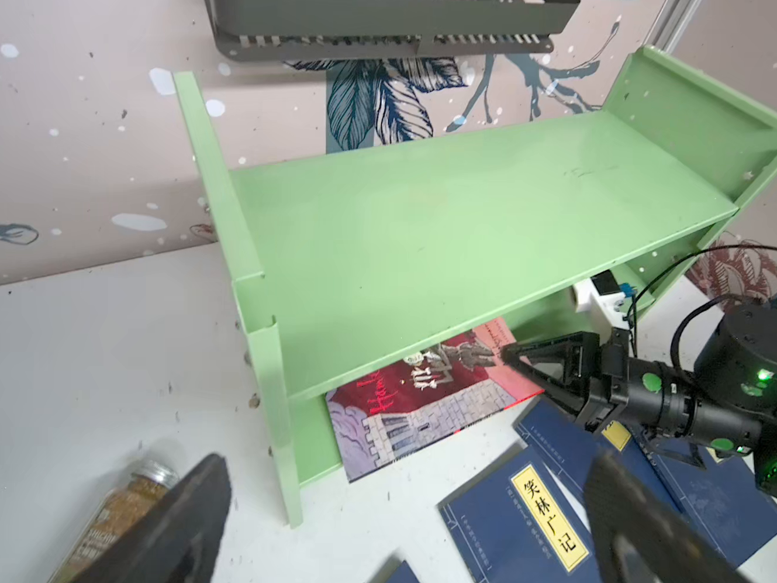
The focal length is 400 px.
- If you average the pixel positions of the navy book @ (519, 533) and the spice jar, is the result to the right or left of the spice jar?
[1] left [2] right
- [2]
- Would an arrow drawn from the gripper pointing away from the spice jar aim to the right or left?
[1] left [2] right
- [2]
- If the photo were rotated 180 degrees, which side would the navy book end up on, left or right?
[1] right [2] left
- [2]
